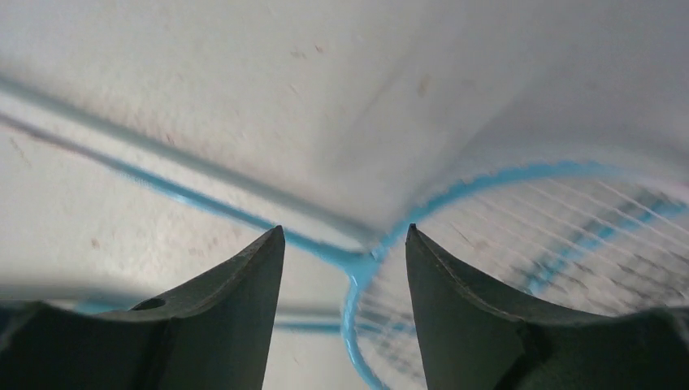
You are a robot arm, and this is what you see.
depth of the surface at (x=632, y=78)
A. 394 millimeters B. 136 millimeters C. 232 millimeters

B

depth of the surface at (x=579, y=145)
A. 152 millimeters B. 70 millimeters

A

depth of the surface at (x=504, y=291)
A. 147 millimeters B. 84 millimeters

B

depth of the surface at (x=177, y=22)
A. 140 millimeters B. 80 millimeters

A

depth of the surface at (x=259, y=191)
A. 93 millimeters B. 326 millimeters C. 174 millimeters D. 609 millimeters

C

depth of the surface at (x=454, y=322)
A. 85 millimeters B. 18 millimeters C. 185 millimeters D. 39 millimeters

A

